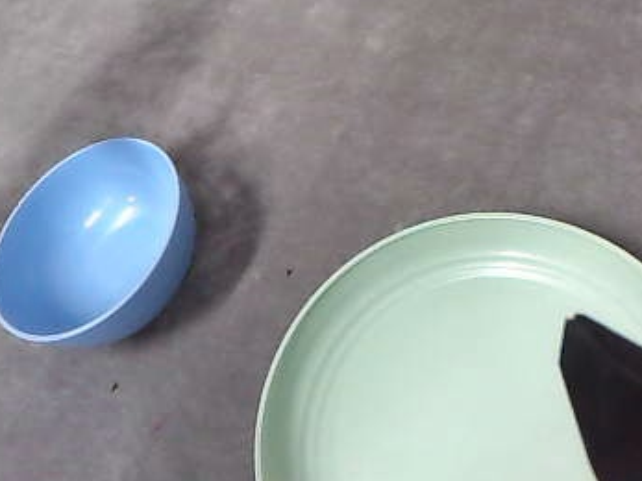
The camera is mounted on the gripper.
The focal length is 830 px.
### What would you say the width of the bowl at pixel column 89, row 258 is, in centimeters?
13.0 cm

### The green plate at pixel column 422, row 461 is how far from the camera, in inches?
14.6 in

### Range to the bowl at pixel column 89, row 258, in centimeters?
53.6 cm

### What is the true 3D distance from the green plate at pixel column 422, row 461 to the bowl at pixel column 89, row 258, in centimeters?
25.3 cm

